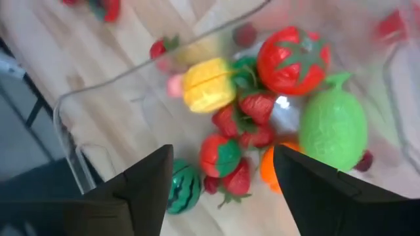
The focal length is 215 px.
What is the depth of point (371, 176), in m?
0.198
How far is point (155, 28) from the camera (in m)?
0.252
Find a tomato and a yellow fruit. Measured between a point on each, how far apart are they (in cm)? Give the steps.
Tomato: at (292, 59), depth ≈ 15.7 cm
Yellow fruit: at (208, 84), depth ≈ 19.6 cm
Difference in the image plane ≈ 6.3 cm
Depth difference = 19.6 − 15.7 = 3.9 cm
Straight-line distance = √(difference in the image plane² + depth difference²) = √(6.3² + 3.9²) = 7.4 cm
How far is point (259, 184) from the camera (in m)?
0.247
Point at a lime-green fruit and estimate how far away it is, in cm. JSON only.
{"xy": [334, 127], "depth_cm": 16.1}
